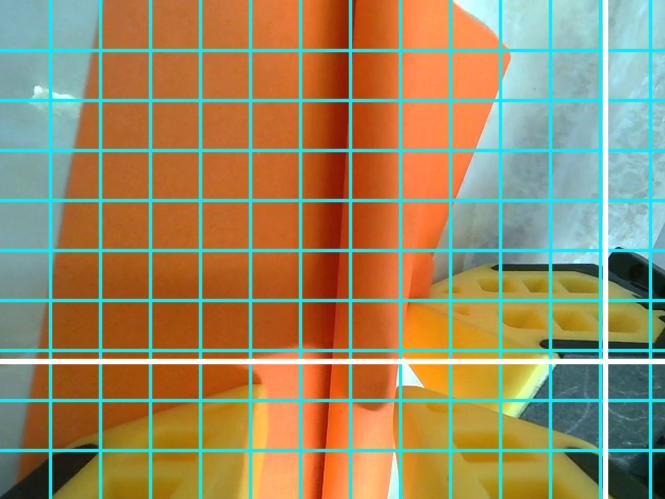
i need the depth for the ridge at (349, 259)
8.6 cm
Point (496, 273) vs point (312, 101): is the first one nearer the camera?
no
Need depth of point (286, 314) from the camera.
8.6 cm
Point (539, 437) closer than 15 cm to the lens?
yes
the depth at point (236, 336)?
7.9 cm
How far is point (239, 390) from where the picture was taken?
8.4 cm
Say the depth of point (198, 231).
6.7 cm
